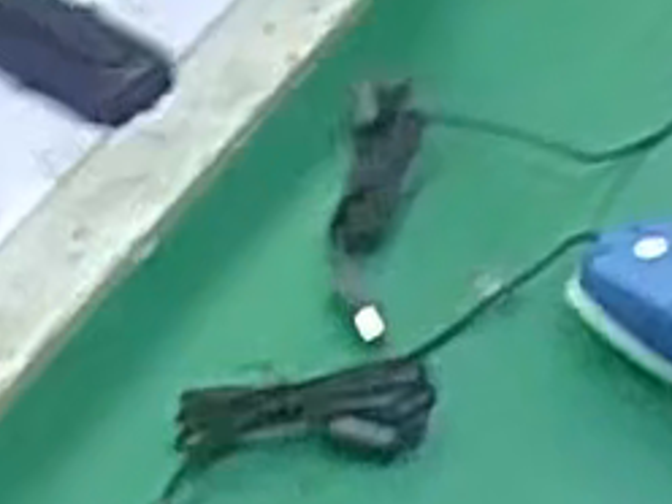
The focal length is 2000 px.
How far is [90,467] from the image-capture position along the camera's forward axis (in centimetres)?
73.9

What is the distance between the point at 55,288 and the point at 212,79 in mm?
141

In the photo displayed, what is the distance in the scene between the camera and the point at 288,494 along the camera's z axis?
0.75 meters

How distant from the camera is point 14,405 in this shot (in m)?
0.76

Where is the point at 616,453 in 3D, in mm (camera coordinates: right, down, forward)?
(108, 78, 783)

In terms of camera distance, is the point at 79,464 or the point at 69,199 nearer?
the point at 79,464

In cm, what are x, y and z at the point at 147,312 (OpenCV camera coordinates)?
(-7.6, 2.4, 80.3)

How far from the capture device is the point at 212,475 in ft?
2.46

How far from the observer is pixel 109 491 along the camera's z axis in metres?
0.74

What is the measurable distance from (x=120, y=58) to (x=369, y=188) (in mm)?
140

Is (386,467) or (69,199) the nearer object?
(386,467)

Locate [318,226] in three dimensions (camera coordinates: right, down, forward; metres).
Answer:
(-0.008, -0.011, 0.845)

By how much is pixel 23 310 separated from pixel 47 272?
22 mm

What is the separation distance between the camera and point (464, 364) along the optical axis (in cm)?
80.3

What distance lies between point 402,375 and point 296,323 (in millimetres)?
56

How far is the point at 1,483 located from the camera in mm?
731

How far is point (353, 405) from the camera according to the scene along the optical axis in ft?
2.52

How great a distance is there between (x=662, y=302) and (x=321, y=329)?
0.440 feet

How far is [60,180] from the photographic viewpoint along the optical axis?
2.755 feet

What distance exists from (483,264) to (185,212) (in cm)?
12.8
